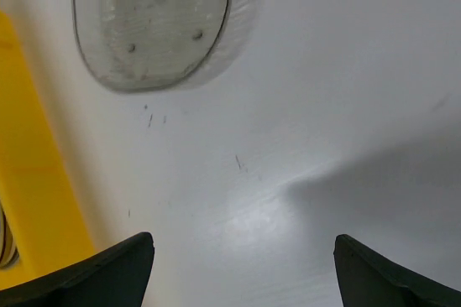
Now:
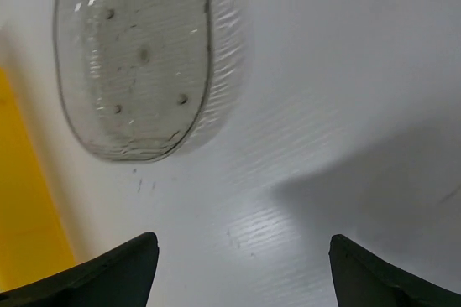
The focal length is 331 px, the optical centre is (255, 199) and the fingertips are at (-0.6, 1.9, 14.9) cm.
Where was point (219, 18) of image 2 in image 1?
out of view
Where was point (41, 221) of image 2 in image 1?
[45, 160]
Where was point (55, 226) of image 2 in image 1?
[57, 167]
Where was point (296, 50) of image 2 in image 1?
out of view
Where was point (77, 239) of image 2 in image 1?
[79, 178]
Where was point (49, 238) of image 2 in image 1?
[52, 177]
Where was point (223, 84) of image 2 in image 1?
[238, 18]
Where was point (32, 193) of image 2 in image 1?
[36, 134]
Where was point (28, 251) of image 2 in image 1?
[33, 186]
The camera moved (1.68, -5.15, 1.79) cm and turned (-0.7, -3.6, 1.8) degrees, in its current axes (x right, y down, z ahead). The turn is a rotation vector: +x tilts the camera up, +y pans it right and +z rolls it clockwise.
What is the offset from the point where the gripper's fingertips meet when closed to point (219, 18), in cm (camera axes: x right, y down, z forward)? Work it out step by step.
Same point in image 1: out of view, so can't triangulate
Estimated depth ≈ 18.6 cm
Right of the camera = (x - centre x) · depth / focal length = (219 - 255) · 18.6 / 331 = -2.0 cm
Down from the camera = (y - centre y) · depth / focal length = (18 - 199) · 18.6 / 331 = -10.2 cm
Offset = (right, down, depth) - fingertips = (-2.0, -10.2, 18.6) - (-0.6, 1.9, 14.9) = (-1.4, -12.1, 3.7) cm
Would closing now pinch that exact spot? no
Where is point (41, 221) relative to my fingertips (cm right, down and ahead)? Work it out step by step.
Same point in image 1: (45, 160)
Lens distortion: small
With the camera's turn undone = (45, 160) rotated by (0.7, 3.6, -1.8) degrees = (72, 163)
Parallax in y = 163 - 221 = -58 px
Pixels from centre = 163 - 199 = -36 px
Depth = (focal length · move down - pixels from centre · move ahead) / parallax = (331 · (-5.15) - (-36) · 1.79) / (-58) = (-1704.65 - (-64.44)) / (-58) = -1640.21 / (-58) = 28.3 cm
Right of the camera ≈ -18.5 cm
Down from the camera ≈ 1.9 cm
Offset = (right, down, depth) - fingertips = (-18.5, 1.9, 28.3) - (-0.6, 1.9, 14.9) = (-17.9, 0.0, 13.4) cm
Would closing now pinch that exact spot? no
